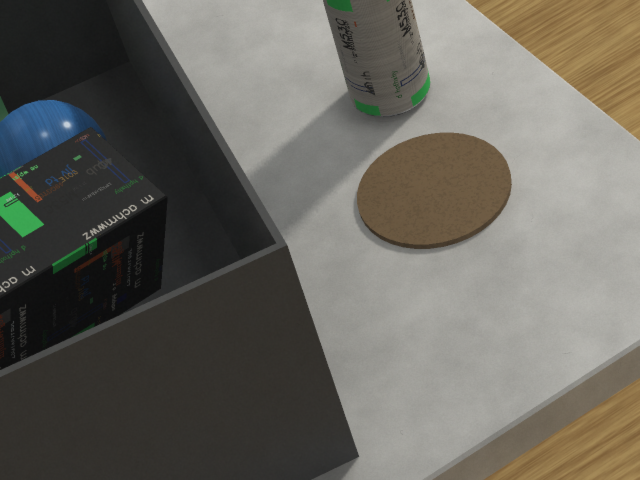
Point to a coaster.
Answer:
[434,190]

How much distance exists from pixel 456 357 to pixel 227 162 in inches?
7.42

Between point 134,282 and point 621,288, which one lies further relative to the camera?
point 621,288

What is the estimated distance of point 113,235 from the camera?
0.92 metres

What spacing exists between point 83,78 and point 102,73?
14 mm

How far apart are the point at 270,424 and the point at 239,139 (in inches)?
11.51

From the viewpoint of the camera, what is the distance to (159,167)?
119.1cm

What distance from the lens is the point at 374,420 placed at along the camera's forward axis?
1.01 meters

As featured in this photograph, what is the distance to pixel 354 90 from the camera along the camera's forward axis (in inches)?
46.10

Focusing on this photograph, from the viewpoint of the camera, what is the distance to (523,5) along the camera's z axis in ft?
7.66

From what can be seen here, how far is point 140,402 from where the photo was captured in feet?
2.98

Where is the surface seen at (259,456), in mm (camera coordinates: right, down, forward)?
(-32, 114, 967)

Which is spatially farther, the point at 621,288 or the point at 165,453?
the point at 621,288

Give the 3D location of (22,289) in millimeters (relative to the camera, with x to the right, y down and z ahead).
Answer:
(-143, 24, 886)

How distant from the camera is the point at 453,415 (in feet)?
3.29

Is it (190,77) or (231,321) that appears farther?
(190,77)

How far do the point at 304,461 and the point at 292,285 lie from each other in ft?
0.42

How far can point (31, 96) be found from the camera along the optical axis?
1.26 m
